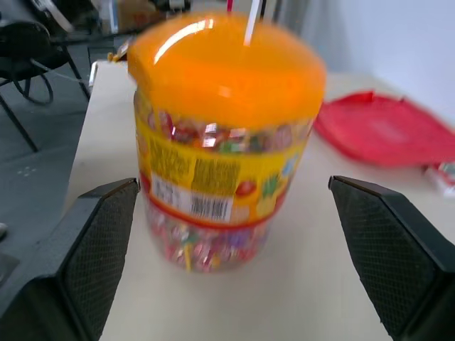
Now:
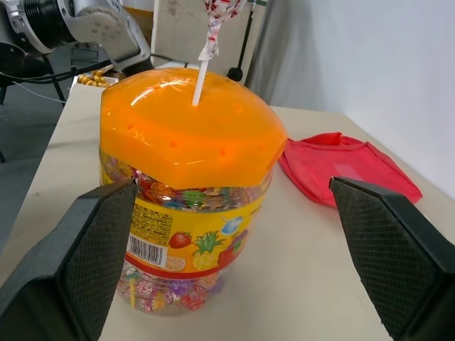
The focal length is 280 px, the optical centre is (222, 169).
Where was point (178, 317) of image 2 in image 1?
[230, 270]
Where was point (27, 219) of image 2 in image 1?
[76, 188]
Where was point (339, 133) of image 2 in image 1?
[372, 91]
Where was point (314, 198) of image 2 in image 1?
[352, 156]
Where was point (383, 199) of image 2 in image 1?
on the gripper
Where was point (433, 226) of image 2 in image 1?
on the gripper
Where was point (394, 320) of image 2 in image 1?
on the gripper
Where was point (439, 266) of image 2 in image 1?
on the gripper
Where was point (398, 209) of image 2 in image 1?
on the gripper
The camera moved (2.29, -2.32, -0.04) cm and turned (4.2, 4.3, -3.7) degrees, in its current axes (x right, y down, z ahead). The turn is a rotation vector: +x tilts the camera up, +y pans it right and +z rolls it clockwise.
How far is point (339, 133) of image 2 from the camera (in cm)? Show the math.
In image 1: (372, 91)
Lens distortion: small
With the camera's turn undone = (372, 91) rotated by (-4.2, -4.3, 3.7) degrees = (348, 124)
Shift in x = 348 - 339 = 9 px, too small to triangulate
Depth by eye ≈ 63.0 cm
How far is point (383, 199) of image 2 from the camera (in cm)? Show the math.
In image 1: it moves with the camera, so can't triangulate
Depth by eye ≈ 7.3 cm
